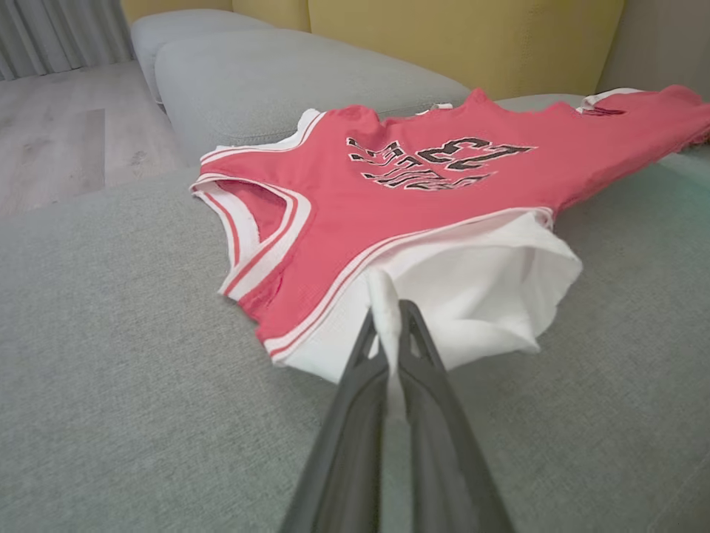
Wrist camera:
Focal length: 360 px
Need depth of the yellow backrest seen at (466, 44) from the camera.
approximately 78.9 cm

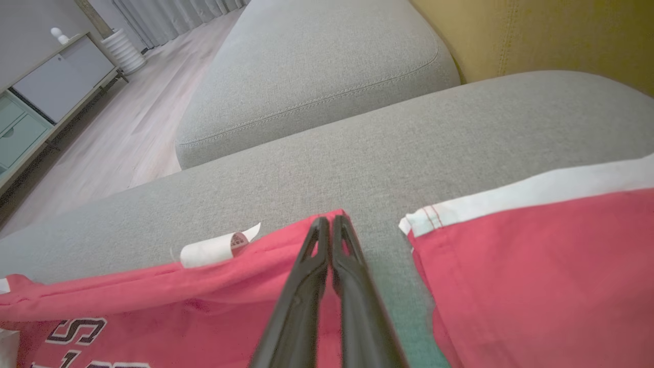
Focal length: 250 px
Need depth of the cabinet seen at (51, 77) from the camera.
approximately 174.0 cm

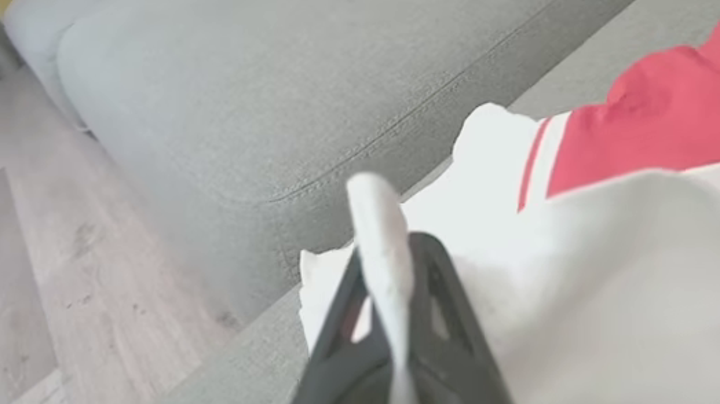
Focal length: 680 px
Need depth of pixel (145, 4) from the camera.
approximately 100.9 cm

